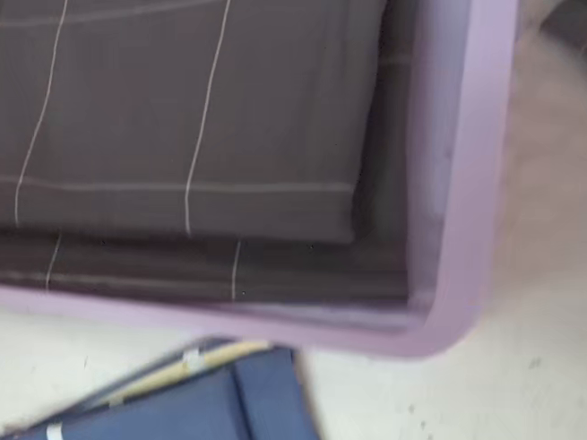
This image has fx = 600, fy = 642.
Which one is less deep in the scene, the point at 469,150 or the point at 195,389?
A: the point at 195,389 B: the point at 469,150
=> B
Tell me the distance between the point at 86,79 and the point at 501,401.
A: 222 mm B: 423 mm C: 117 mm D: 62 mm
=> A
I'm checking: the point at 86,79 further than 100 mm from the camera?
A: Yes B: No
=> A
What distance is the point at 278,273 from the camera at?
A: 428 mm B: 152 mm C: 255 mm D: 718 mm
=> C
how far between the point at 195,389 and the point at 469,150
A: 485 mm B: 264 mm C: 891 mm D: 143 mm
=> D
